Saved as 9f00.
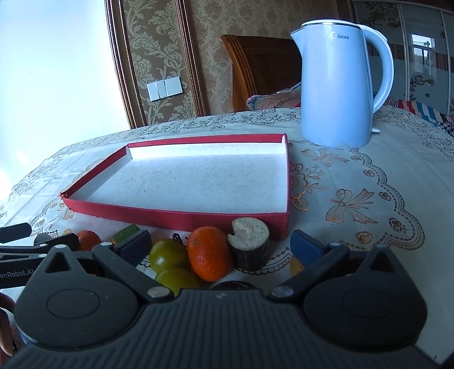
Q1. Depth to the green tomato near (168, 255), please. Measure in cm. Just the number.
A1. 16.3

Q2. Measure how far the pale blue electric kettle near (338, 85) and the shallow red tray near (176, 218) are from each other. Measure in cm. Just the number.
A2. 32.4

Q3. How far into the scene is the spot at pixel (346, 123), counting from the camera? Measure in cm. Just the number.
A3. 31.3

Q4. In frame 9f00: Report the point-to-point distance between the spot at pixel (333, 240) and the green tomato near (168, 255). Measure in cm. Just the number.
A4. 14.9

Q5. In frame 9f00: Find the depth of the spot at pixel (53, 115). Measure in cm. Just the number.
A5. 72.8

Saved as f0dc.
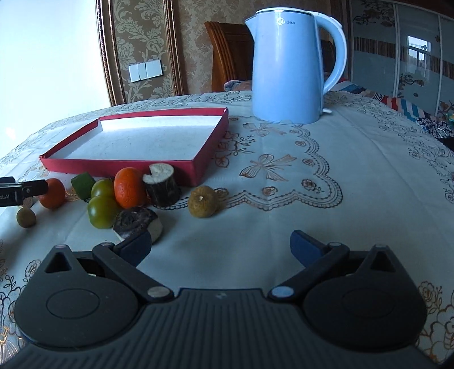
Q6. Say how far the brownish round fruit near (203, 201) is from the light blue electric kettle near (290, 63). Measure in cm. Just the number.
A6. 30.6

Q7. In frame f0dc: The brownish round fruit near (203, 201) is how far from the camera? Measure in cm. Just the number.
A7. 18.6

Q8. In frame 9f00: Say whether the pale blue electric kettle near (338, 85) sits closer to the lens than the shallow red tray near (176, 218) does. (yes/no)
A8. No

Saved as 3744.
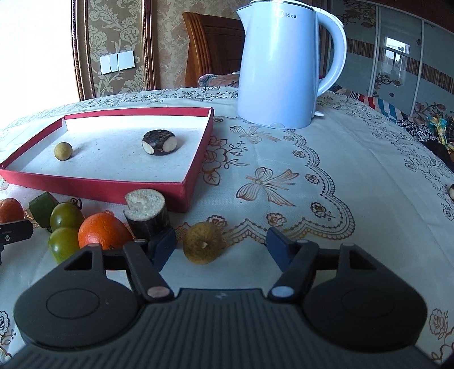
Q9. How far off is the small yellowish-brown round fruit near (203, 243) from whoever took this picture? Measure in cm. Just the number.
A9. 13.7

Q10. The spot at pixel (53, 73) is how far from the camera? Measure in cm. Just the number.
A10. 62.8

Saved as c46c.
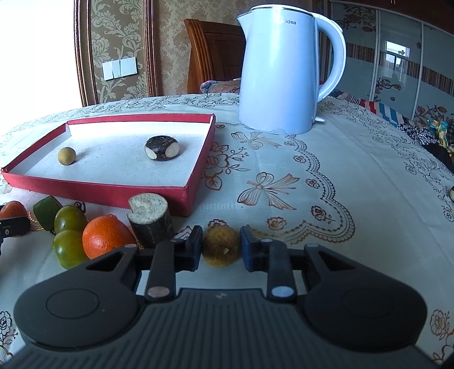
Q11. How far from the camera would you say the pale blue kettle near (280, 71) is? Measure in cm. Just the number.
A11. 30.6

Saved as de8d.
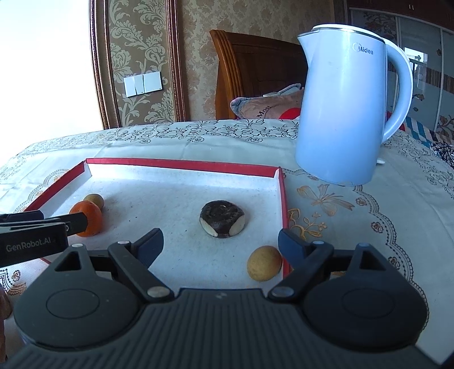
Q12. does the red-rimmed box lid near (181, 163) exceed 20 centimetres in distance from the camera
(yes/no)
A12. Yes

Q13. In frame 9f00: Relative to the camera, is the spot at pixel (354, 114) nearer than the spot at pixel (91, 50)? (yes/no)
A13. Yes

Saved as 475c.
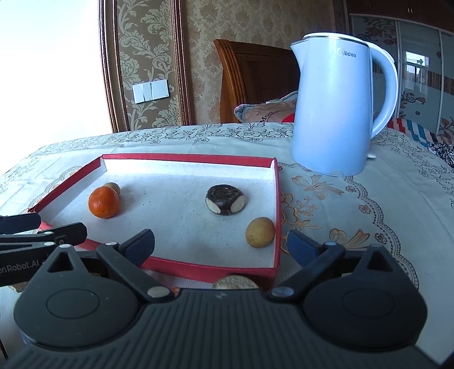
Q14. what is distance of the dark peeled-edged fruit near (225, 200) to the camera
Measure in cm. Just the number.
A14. 23.1

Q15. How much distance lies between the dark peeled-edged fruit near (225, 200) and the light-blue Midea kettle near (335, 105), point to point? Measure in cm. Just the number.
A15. 22.3

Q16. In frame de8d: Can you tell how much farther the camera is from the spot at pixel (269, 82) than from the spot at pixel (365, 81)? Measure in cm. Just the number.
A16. 103.0

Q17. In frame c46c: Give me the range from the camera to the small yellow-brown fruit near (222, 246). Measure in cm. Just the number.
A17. 12.1

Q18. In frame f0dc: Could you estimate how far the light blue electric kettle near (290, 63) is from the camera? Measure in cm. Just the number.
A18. 32.8

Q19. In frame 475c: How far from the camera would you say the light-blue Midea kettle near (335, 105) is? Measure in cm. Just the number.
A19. 27.5

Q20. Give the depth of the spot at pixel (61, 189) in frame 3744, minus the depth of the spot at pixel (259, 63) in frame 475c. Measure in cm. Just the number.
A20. -100.4

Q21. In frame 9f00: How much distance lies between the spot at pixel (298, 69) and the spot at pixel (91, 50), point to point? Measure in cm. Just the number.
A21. 139.5

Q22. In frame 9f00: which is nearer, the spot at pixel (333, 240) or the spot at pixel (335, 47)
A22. spot at pixel (333, 240)

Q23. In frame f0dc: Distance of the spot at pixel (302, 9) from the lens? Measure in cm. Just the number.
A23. 146.3

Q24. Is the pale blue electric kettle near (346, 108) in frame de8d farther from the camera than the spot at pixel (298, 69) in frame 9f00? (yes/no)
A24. No

